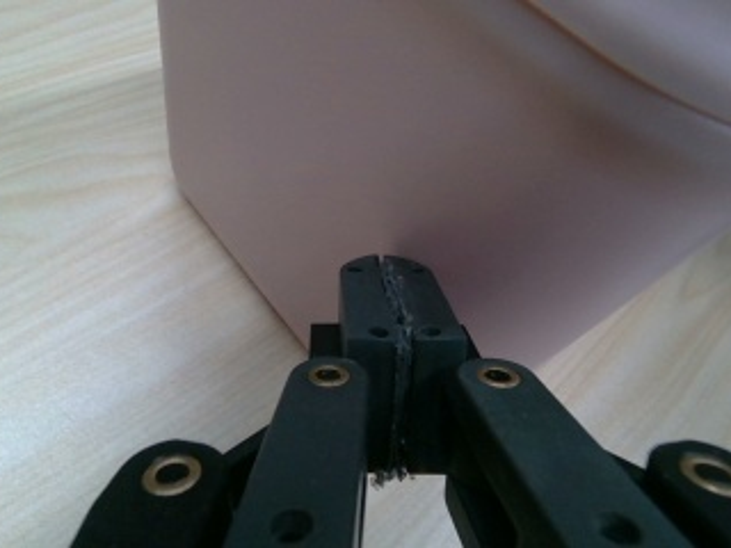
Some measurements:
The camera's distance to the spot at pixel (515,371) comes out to 77 millimeters.
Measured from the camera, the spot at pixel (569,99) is 64 millimeters away.
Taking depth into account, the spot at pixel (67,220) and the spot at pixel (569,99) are 173 millimeters apart.
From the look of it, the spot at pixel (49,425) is 134 millimeters from the camera.
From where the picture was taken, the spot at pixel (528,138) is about 70 millimeters away.
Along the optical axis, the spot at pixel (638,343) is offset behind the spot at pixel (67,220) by 39 millimeters.
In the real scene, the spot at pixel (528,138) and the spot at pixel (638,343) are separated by 176 millimeters, point to point.
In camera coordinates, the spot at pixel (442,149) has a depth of 81 millimeters.
